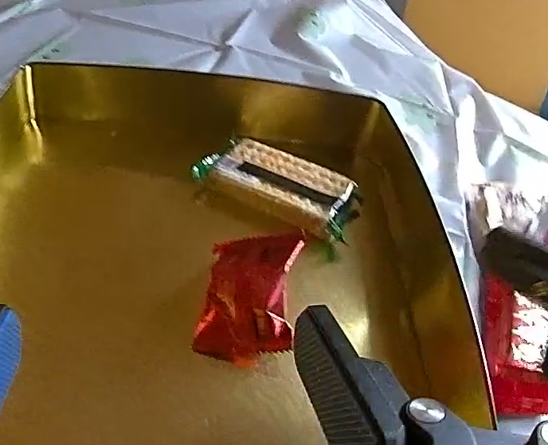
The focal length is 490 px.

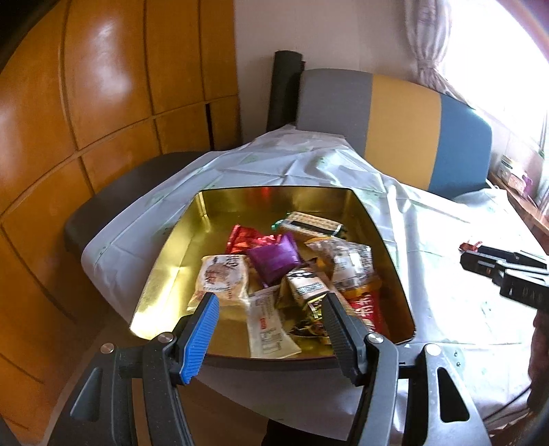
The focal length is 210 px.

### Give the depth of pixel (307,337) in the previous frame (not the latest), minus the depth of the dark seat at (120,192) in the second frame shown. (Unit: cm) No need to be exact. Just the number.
-40

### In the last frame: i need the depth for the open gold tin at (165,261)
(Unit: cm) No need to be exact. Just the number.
25

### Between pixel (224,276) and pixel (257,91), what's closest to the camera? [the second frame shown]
pixel (224,276)

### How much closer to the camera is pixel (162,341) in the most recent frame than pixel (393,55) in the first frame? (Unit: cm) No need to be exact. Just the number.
47

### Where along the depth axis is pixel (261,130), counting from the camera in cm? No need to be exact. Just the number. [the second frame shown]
138

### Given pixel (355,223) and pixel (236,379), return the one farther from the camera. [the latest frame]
pixel (355,223)

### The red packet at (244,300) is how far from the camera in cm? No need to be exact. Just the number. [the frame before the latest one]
24

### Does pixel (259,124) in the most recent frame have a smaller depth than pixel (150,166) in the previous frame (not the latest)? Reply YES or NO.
NO

